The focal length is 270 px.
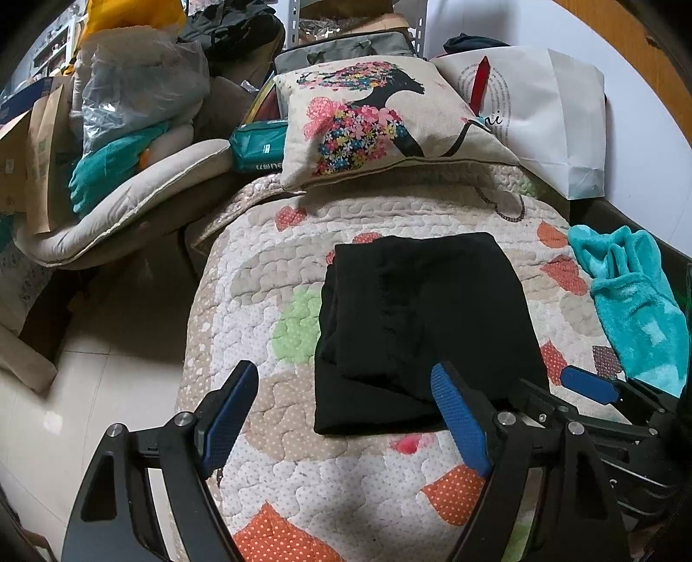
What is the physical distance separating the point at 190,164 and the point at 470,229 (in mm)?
446

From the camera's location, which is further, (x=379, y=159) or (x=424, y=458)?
(x=379, y=159)

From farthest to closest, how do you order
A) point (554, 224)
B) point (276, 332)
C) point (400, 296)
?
point (554, 224)
point (276, 332)
point (400, 296)

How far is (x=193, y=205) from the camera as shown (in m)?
0.370

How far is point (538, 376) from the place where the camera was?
0.171m

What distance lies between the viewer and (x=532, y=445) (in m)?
0.053

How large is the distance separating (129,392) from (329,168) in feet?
2.374

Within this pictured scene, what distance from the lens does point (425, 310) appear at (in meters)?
0.216

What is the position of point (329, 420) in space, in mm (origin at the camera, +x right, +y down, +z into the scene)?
(-10, 87, 165)

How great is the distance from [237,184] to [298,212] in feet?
0.496

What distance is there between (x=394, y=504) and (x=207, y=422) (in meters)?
0.156

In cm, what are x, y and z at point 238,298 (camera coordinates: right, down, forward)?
(-11.7, 0.8, 27.6)

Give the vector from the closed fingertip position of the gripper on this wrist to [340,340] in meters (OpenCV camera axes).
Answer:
(-0.003, 0.001, 0.061)

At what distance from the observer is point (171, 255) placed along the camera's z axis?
33.08 inches

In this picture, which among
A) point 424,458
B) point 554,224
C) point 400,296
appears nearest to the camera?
point 424,458

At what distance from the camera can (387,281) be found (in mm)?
220

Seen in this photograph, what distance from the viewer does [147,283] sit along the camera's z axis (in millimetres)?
758

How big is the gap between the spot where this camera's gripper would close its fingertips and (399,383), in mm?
64

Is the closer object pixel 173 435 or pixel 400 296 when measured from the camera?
pixel 173 435

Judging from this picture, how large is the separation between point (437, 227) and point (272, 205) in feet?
0.809

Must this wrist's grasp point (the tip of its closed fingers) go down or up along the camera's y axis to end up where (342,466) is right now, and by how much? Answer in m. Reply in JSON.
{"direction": "down", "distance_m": 0.092}

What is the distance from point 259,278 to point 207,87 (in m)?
0.582

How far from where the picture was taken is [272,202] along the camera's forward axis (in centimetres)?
39.0

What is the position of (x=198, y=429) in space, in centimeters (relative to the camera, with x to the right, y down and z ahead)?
(-4.6, 4.3, 6.6)

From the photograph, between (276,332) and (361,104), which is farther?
(361,104)

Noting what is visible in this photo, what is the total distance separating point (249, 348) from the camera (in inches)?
9.21

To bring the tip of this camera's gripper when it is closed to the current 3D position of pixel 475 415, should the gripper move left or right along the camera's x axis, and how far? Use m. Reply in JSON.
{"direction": "right", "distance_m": 0.042}
